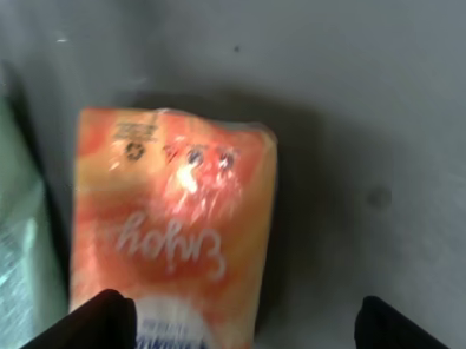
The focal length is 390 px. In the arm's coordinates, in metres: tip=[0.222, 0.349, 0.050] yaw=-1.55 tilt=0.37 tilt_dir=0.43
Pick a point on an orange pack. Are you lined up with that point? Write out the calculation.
Orange pack: at (176, 171)
Going straight down, the gripper lands at: (241, 305)
Offset right in the image ≈ -0.017 m
Offset up in the image ≈ 0.034 m
Image right, in the arm's axes = (cos(yaw), sin(yaw)) = (cos(-1.55), sin(-1.55)) = (0.021, -1.000)
Image up, in the arm's axes = (-sin(yaw), cos(yaw)) = (1.000, 0.021)
Move = offset right · image right + offset up · image up = -0.017 · (0.021, -1.000) + 0.034 · (1.000, 0.021) = (0.034, 0.018) m
Target = tip + move = (0.222, 0.349) + (0.034, 0.018) = (0.256, 0.367) m
Length of the move = √(0.034² + 0.018²) = 0.038 m
Lined up (within 0.02 m)? 0.038 ≥ 0.02, so no
